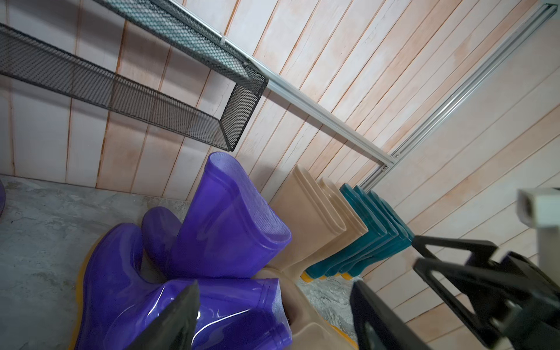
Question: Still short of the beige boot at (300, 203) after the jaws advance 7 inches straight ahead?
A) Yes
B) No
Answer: A

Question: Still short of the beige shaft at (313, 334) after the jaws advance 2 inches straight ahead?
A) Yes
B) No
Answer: A

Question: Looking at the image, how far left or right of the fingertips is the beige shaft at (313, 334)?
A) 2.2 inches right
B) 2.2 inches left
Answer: A

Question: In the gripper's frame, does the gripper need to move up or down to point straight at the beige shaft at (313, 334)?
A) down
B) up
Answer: A

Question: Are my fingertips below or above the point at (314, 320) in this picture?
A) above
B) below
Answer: A

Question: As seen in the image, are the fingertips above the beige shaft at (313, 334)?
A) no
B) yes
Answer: B

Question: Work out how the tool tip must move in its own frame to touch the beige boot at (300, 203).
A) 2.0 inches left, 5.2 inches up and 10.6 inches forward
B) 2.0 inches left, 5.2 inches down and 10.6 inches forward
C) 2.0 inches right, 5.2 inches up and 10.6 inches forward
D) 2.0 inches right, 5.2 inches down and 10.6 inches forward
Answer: D

